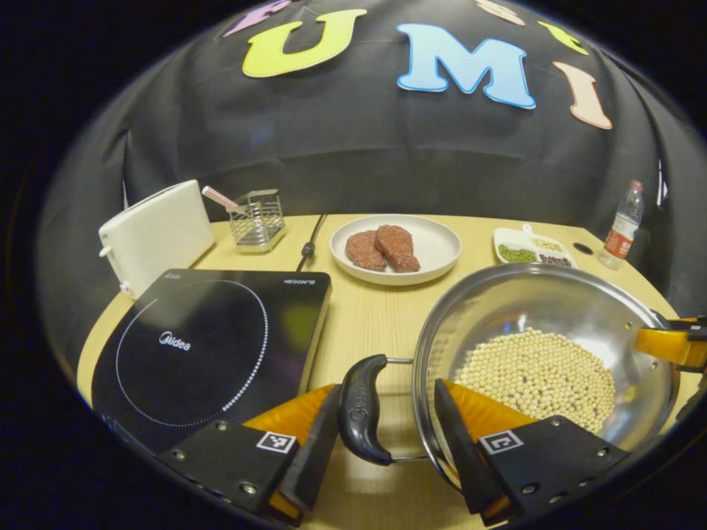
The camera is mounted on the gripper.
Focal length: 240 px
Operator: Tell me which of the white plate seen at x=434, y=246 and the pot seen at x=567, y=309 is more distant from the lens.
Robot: white plate
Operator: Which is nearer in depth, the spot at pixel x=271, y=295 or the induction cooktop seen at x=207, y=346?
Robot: induction cooktop seen at x=207, y=346
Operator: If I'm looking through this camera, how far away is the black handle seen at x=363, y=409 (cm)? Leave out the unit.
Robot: 10.2
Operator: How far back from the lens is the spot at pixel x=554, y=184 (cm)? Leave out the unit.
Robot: 45.4
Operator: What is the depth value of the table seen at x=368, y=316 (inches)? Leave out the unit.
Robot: 10.7
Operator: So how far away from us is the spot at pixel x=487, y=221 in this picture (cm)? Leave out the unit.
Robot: 51.2
